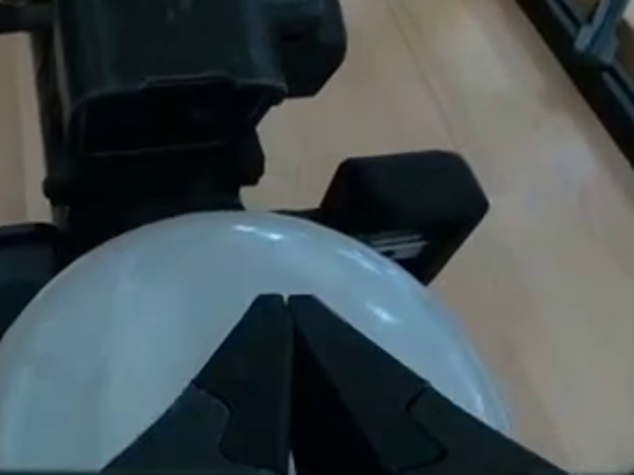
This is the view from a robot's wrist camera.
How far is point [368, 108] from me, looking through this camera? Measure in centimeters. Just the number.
41.2

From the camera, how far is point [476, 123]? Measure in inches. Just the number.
16.7

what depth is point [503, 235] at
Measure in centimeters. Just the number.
38.4

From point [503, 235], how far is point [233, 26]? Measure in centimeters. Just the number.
26.7

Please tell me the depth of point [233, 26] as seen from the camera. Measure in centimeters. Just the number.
14.7

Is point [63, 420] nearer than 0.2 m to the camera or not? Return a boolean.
True

